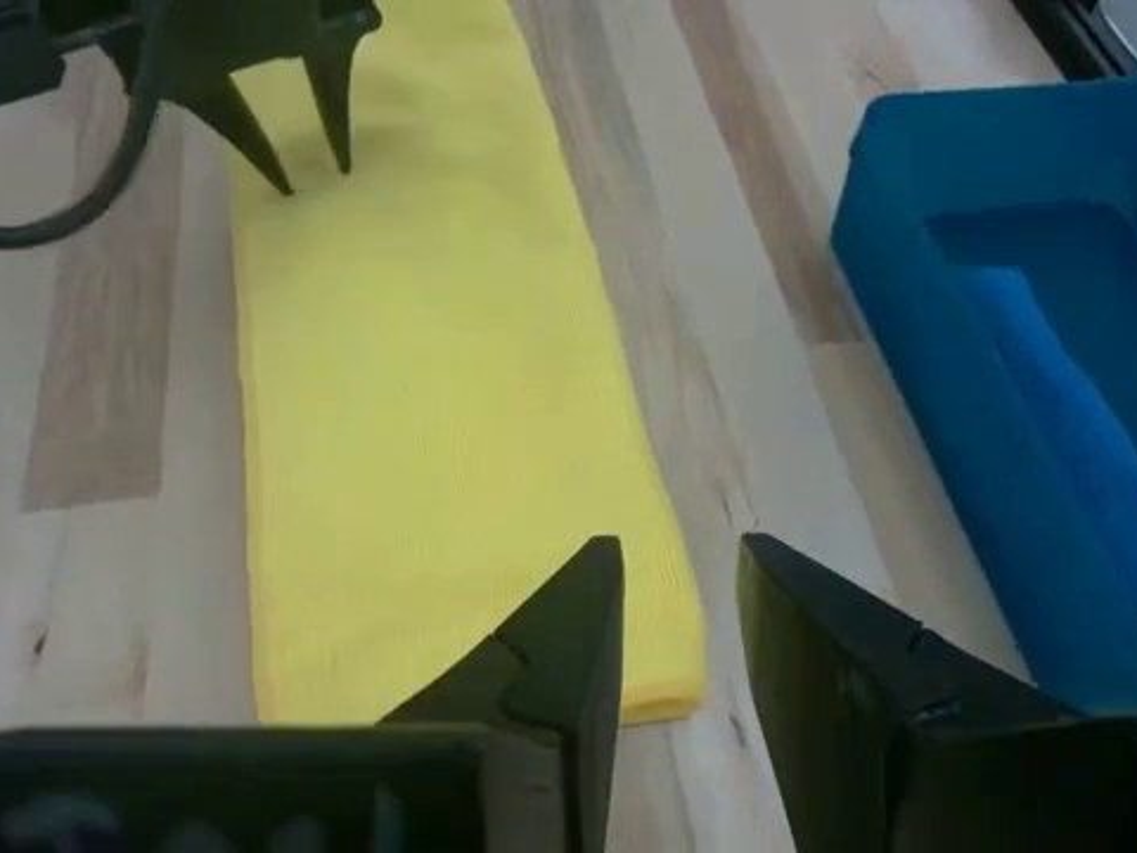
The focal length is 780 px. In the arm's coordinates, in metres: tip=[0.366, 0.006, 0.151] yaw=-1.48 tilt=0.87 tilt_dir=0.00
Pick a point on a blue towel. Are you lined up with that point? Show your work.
Blue towel: pixel (1095, 482)
Spot straight below the gripper: (583, 729)
Error right in the picture ~ 0.178 m
Error up in the picture ~ 0.078 m
Picture right, in the arm's axes = (cos(yaw), sin(yaw)) = (cos(-1.48), sin(-1.48)) = (0.091, -0.996)
Picture up, in the arm's axes = (-sin(yaw), cos(yaw)) = (0.996, 0.091)
Move = error right * picture right + error up * picture up = 0.178 * (0.091, -0.996) + 0.078 * (0.996, 0.091) = (0.094, -0.170) m
New position = tip + move = (0.366, 0.006) + (0.094, -0.170) = (0.460, -0.164) m
Length of the move = sqrt(0.094**2 + (-0.170)**2) = 0.194 m
Lined up (within 0.02 m)? 0.194 >= 0.02, so no
